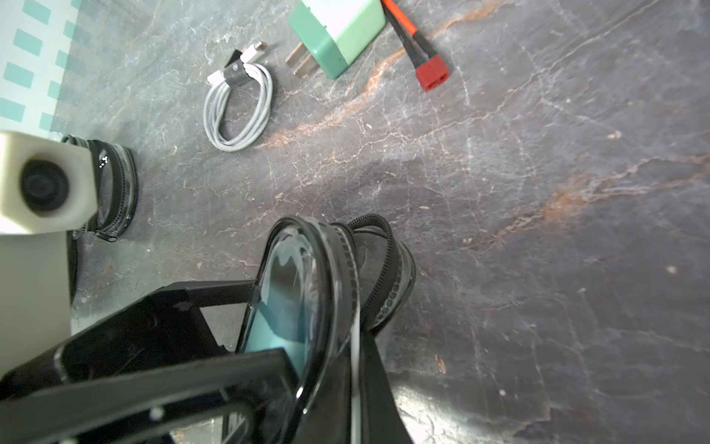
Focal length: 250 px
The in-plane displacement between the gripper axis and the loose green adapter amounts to 0.007m left and 0.111m up.
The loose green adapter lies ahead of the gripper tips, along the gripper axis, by 0.101m.
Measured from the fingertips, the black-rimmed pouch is 0.278m away.
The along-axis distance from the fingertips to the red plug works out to 0.080m.
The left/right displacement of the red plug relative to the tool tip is 0.041m right.
